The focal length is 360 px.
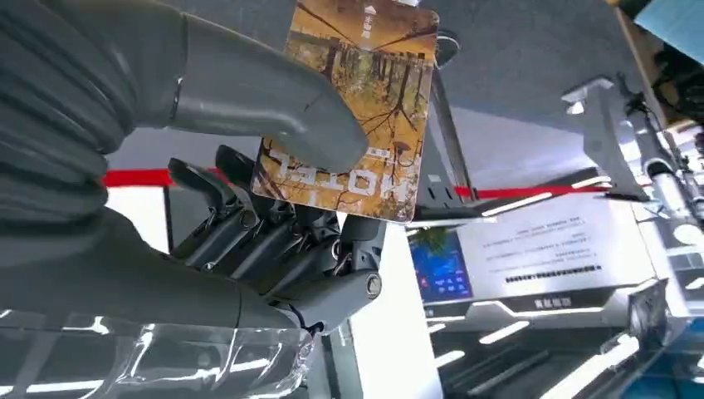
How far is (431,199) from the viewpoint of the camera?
4.064 feet

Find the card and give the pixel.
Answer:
(354, 105)

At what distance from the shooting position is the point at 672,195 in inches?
55.63

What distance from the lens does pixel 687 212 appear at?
1382mm

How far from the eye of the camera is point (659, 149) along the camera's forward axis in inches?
56.79
